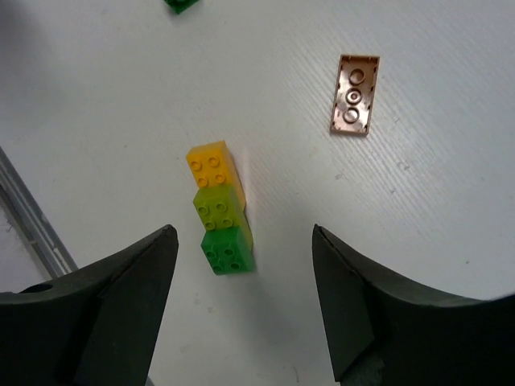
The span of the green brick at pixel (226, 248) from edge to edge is 1.6in.
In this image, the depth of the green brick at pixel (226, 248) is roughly 10.0in.
